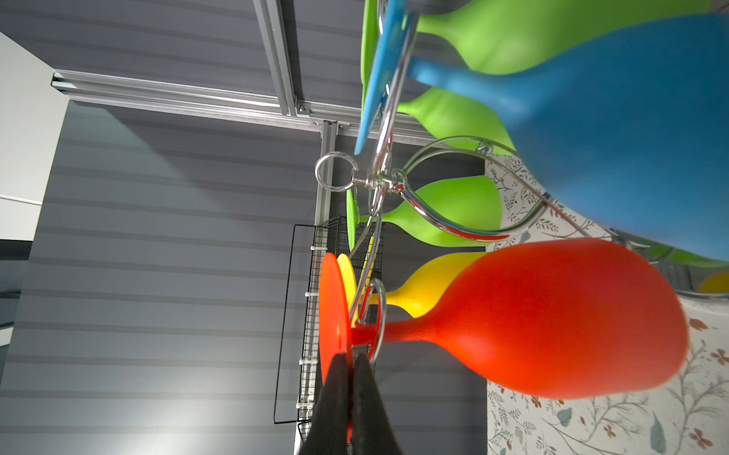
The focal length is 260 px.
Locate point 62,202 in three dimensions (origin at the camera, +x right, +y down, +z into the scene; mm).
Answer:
(-588, -37, 520)

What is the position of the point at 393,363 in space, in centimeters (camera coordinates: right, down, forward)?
(9.4, 29.2, 56.2)

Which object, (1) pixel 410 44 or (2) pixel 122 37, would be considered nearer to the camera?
(1) pixel 410 44

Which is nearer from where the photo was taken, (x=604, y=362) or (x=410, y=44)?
(x=410, y=44)

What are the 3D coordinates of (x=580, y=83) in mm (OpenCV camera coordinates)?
(81, -46, 90)

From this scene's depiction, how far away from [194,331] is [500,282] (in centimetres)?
58.1

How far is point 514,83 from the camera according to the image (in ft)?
0.329

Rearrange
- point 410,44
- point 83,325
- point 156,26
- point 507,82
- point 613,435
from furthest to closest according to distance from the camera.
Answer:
point 83,325
point 156,26
point 613,435
point 507,82
point 410,44

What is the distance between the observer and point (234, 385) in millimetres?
513

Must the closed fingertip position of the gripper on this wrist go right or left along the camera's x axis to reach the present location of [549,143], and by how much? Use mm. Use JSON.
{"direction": "right", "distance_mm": 78}

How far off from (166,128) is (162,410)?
0.542 metres

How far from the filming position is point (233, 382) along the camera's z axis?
51.3cm

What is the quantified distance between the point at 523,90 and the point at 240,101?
0.591m

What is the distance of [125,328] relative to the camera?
19.80 inches

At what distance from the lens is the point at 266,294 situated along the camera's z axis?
1.779ft

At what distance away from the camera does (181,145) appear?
562 mm

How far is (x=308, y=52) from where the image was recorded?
435 mm

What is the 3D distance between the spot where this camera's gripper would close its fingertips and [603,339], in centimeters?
11.0

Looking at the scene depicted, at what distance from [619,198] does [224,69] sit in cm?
58.5

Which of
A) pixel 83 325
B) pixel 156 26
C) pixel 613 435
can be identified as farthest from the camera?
pixel 83 325

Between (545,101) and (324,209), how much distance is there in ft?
1.605

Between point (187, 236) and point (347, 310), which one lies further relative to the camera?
point (187, 236)

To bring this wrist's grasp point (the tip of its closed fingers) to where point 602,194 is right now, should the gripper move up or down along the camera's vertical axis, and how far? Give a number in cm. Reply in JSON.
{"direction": "up", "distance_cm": 6.0}

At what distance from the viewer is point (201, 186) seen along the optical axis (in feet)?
1.821

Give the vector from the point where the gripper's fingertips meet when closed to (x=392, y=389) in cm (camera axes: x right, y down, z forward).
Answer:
(9.0, 29.1, 46.1)

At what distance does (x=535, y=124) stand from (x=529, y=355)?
92mm

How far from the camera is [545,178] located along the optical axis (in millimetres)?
110
